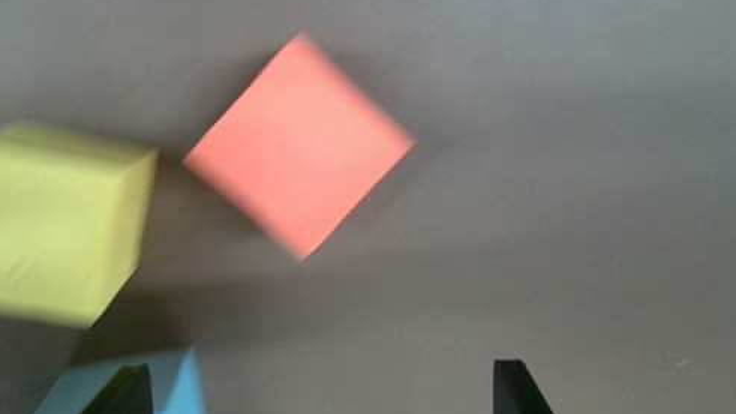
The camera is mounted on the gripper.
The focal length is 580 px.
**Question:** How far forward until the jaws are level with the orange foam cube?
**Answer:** Close to 0.067 metres.

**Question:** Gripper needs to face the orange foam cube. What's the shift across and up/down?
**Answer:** Correction is 0.012 metres to the left and 0.059 metres up.

